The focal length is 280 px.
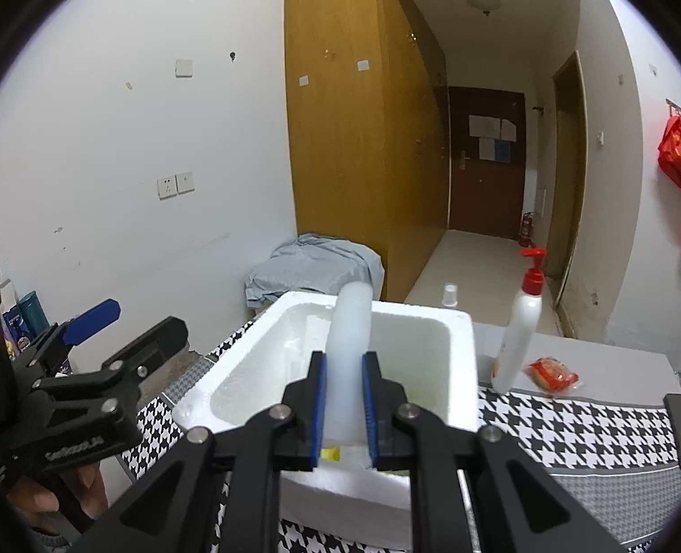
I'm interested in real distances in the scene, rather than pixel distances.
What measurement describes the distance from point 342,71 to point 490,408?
150.8 centimetres

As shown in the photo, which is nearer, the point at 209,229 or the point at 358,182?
the point at 209,229

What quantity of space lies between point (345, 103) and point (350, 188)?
0.470 metres

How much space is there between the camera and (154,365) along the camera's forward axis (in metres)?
0.100

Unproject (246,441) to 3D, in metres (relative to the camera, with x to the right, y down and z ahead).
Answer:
(-0.027, 0.046, 0.063)

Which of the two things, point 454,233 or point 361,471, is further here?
point 454,233

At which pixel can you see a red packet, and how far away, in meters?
[552,374], 0.289 meters

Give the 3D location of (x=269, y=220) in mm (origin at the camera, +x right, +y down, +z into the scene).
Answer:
(-392, -313, 1458)

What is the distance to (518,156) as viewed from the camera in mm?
2723

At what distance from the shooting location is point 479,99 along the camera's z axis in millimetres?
2659

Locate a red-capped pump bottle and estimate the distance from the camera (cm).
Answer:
(520, 329), 26.6 cm

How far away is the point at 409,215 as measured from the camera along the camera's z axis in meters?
1.773

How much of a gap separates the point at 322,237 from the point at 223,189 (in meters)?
0.666

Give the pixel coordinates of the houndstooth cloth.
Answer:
(576,427)

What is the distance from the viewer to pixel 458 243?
10.083 feet

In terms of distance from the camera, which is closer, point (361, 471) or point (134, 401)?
point (134, 401)

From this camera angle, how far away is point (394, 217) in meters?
1.499

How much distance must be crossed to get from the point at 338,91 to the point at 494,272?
2083 millimetres

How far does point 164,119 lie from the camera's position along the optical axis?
2.562ft

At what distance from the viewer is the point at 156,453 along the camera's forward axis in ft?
0.777
